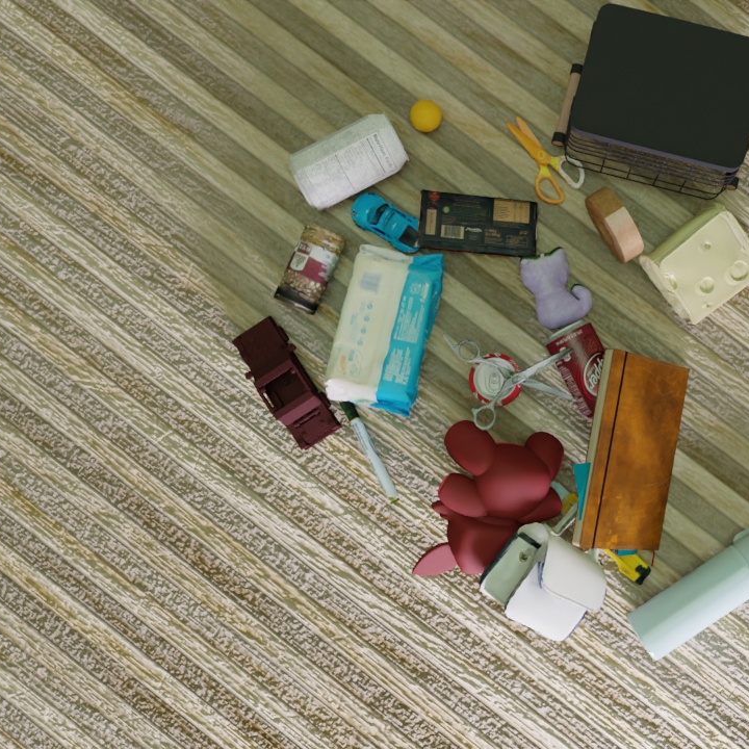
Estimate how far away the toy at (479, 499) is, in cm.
115.7
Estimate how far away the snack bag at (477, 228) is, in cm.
121.1
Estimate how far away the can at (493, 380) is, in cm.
117.0
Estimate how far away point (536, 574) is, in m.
1.100
